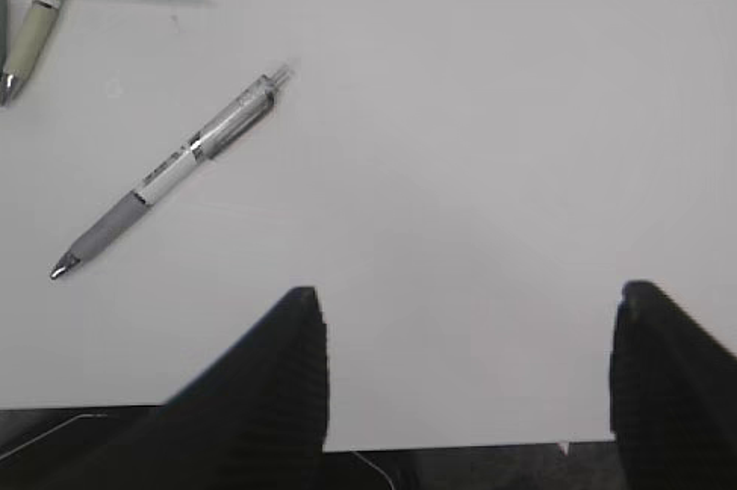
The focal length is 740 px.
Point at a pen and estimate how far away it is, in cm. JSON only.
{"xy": [256, 102], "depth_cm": 37.6}
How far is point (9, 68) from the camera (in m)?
0.371
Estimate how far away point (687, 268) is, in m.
0.385
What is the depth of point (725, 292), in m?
0.385
